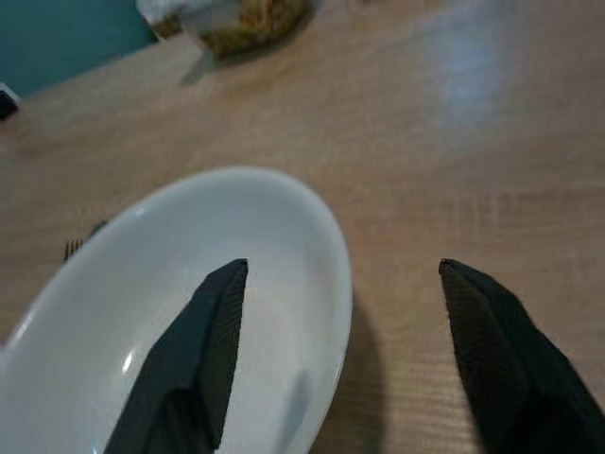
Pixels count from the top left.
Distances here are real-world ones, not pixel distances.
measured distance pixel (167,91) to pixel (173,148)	4.8 inches
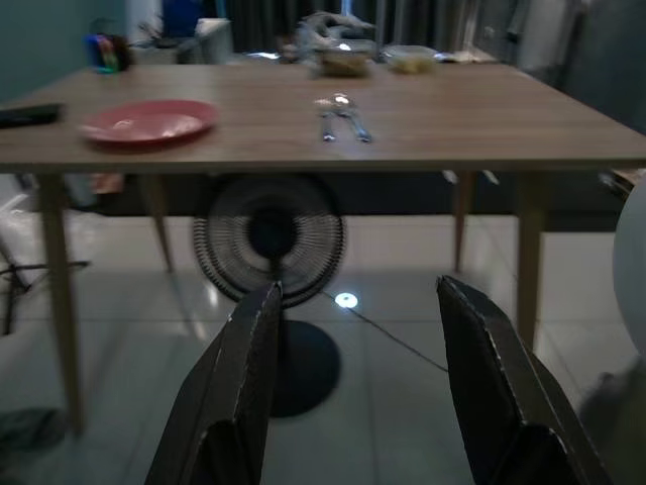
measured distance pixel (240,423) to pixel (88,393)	45.8 inches
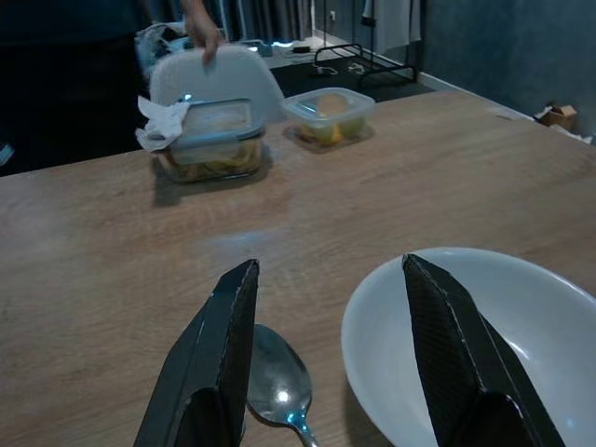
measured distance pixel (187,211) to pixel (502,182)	13.5 inches
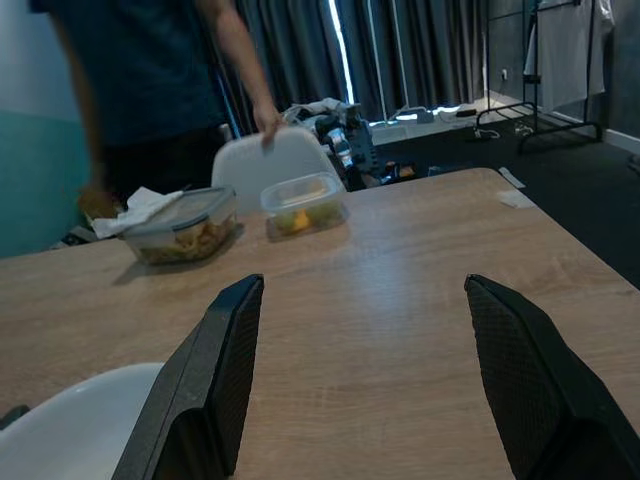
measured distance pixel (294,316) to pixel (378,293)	3.1 inches
